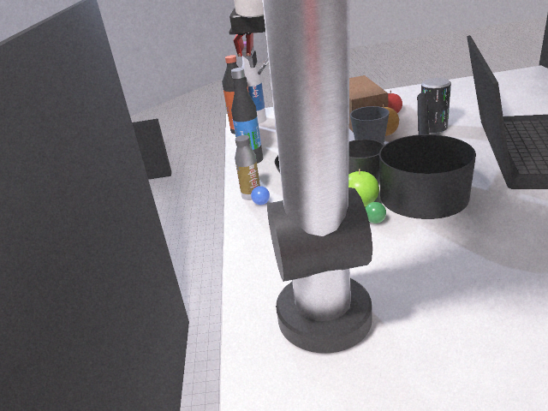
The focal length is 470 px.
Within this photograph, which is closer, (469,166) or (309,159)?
(309,159)

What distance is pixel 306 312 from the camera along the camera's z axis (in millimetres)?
656

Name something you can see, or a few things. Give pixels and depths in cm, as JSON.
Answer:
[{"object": "laptop", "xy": [538, 140], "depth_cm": 107.6}, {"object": "pot", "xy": [425, 159], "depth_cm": 100.3}, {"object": "ball", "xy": [260, 195], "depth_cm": 97.9}, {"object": "cup", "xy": [370, 126], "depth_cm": 110.0}]

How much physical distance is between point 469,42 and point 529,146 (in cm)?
26.6

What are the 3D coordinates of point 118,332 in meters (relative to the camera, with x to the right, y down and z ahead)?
(-0.378, 0.310, 1.125)

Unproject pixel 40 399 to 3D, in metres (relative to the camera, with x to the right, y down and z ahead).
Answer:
(-0.374, 0.312, 0.733)

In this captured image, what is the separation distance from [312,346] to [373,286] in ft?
0.54

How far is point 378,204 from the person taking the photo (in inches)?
34.72

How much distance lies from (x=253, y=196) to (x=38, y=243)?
1.386 feet

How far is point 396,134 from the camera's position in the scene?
122.0 centimetres

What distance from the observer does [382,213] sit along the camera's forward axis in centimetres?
87.6

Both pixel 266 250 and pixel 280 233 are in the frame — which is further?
pixel 266 250

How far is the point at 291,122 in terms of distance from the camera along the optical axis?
48.5 centimetres

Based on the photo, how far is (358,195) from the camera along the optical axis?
1.963 ft

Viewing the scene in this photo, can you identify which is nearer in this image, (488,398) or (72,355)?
(488,398)

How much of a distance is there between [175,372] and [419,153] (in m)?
1.13

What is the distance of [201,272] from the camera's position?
2255 mm

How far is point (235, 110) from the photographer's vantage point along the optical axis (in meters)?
1.11
